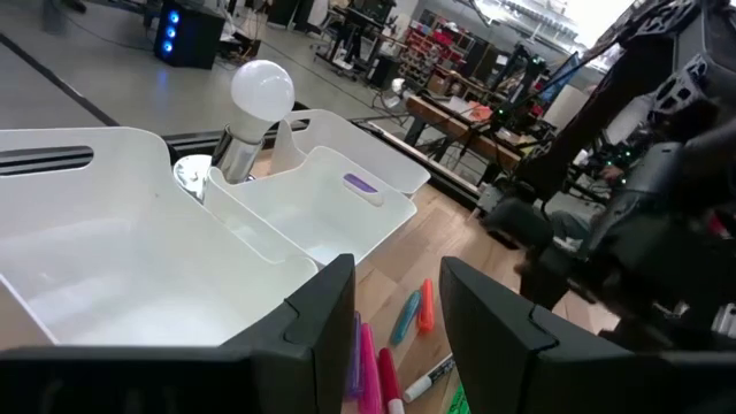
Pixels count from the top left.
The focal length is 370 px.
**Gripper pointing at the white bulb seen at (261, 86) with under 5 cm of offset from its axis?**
no

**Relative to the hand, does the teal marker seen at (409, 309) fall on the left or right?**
right

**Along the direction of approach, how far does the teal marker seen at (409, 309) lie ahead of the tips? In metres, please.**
0.227 m

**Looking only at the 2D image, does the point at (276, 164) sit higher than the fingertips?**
yes

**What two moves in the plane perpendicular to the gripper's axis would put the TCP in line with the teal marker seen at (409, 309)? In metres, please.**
0.029 m right; 0.170 m down

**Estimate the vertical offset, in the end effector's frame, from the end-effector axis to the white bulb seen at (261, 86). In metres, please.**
0.046 m up

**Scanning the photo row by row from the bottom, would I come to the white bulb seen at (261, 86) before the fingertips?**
no

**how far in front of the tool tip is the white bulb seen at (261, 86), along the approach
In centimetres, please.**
24.9 cm

